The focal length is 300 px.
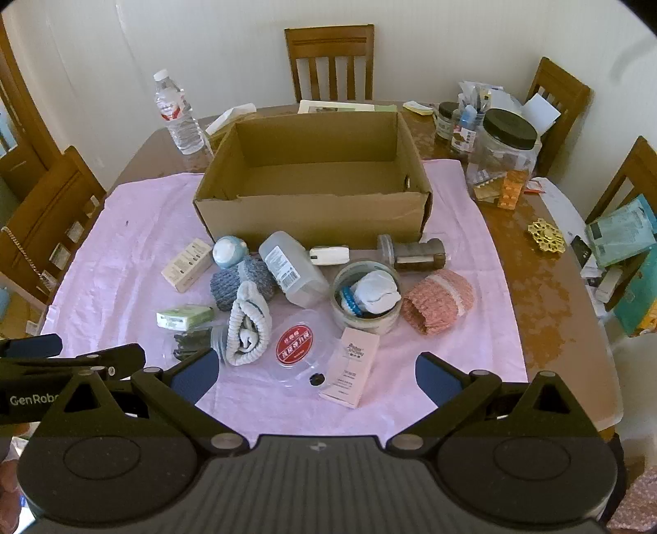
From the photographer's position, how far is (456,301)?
32.3cm

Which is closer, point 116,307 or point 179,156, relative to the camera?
point 116,307

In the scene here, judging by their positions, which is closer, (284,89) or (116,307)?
(116,307)

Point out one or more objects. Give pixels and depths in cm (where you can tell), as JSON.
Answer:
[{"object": "red-lidded clear case", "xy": [295, 343]}, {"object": "grey bottle", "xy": [294, 269], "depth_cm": 33.1}, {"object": "pink box", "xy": [351, 372], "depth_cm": 29.5}, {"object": "water bottle", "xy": [181, 117]}, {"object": "pink knit roll", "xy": [437, 300], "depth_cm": 32.3}, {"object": "pale blue-and-white ball", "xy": [229, 252], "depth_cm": 37.4}]

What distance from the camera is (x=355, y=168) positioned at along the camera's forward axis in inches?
20.35

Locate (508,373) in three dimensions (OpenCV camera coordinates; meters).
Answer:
(0.223, 0.106, 0.296)

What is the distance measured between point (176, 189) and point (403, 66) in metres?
1.179

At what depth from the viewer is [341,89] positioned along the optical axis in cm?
120.3

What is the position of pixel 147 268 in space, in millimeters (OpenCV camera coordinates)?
(-274, -23, 436)

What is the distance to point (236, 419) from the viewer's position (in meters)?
0.302

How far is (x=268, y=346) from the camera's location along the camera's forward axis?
1.148 ft

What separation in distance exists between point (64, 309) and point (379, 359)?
0.524m

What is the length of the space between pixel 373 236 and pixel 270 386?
22.3 centimetres

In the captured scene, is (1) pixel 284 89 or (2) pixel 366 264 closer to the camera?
(2) pixel 366 264

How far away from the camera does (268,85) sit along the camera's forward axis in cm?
122.8

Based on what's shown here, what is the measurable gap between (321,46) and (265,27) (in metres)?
0.270

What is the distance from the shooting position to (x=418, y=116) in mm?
641

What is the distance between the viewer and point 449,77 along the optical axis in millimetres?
1098
